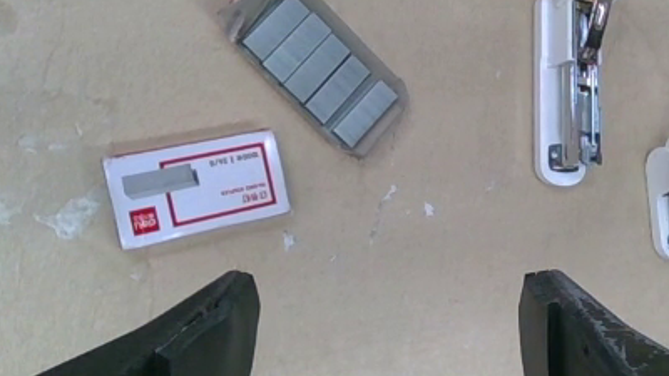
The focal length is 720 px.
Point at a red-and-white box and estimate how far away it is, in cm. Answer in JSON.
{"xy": [196, 188], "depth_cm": 29.1}
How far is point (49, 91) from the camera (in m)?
0.283
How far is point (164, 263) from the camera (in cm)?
29.8
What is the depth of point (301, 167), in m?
0.327
